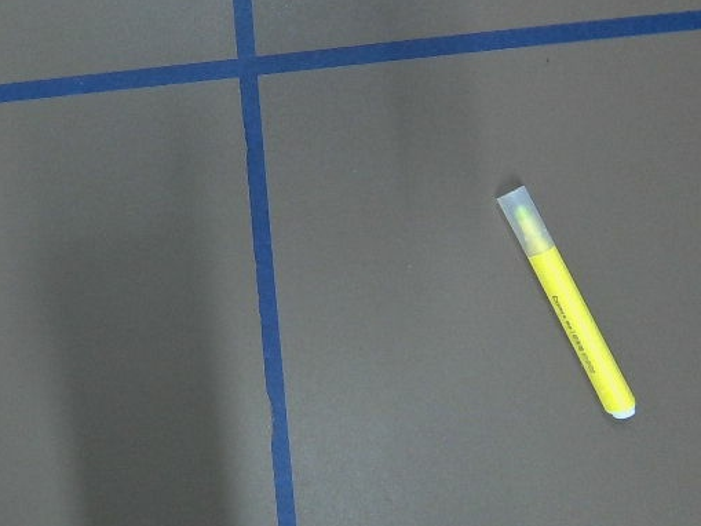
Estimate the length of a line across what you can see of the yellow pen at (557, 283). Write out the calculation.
Real size ≈ 13.5 cm
Edges: (510, 191), (627, 418)
Apparent size = √((627 - 510)² + (418 - 191)²) = 255 px
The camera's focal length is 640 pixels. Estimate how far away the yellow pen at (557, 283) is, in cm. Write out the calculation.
Distance from the camera = focal length × real size / apparent size = 640 × 13.5 / 255 = 33.9 cm
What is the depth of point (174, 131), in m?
0.353
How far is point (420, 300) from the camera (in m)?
0.350
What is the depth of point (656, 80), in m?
0.338
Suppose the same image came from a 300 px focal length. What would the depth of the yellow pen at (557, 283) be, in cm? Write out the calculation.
Distance from the camera = focal length × real size / apparent size = 300 × 13.5 / 255 = 15.9 cm
